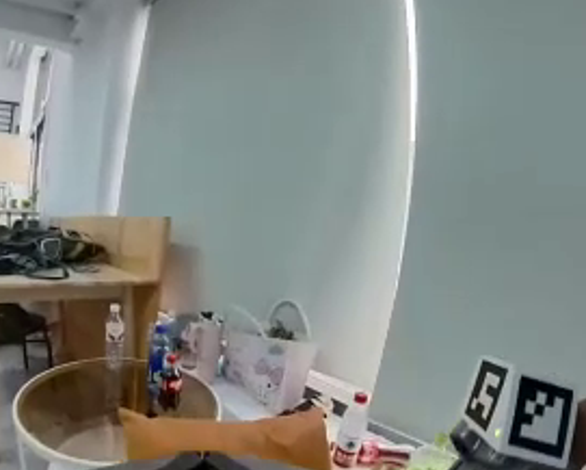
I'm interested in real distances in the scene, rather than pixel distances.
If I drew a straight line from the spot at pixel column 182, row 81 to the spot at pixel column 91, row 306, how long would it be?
About 4.3 feet
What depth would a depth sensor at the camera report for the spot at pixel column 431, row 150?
About 2.7 feet
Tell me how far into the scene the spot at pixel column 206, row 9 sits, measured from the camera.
About 4.8 feet
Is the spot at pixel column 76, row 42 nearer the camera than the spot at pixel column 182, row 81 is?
No
